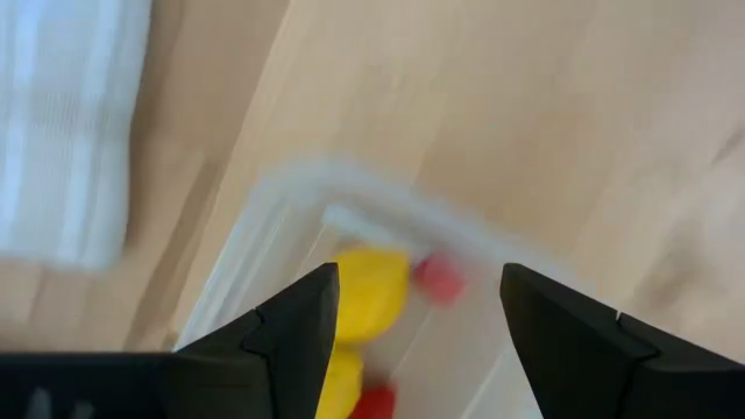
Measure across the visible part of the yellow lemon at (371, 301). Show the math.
Actual span ≈ 4.1 cm
Endpoints: (371, 248), (371, 339)
Span in the image = 339 − 248 = 91 px
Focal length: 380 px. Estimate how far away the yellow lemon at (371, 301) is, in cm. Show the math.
Depth = focal length × actual span ÷ span in the image = 380 × 4.1 ÷ 91 = 17.1 cm
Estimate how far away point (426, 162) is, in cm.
19.5
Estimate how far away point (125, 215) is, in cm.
18.1
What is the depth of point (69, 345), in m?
0.205
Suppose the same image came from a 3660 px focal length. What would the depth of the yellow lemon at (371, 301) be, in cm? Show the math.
Depth = focal length × actual span ÷ span in the image = 3660 × 4.1 ÷ 91 = 164.9 cm
